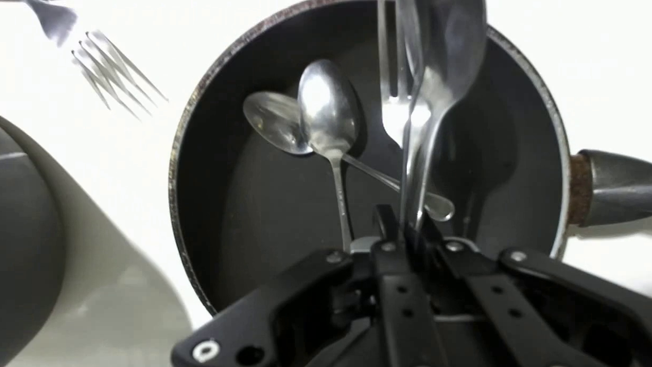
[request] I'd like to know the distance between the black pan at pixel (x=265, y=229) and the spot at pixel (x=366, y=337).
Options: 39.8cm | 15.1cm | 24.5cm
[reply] 15.1cm
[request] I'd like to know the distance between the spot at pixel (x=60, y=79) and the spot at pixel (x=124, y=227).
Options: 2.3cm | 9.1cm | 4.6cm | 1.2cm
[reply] 9.1cm
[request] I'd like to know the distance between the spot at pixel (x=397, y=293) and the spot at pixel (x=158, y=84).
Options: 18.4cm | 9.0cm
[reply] 18.4cm
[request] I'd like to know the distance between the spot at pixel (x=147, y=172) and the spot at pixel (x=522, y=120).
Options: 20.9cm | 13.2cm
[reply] 20.9cm
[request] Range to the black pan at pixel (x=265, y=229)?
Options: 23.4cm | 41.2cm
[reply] 23.4cm
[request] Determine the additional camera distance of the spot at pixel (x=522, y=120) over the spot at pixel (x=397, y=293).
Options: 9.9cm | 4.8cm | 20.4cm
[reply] 9.9cm
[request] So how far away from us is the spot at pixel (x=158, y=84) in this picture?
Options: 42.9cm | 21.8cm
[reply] 21.8cm
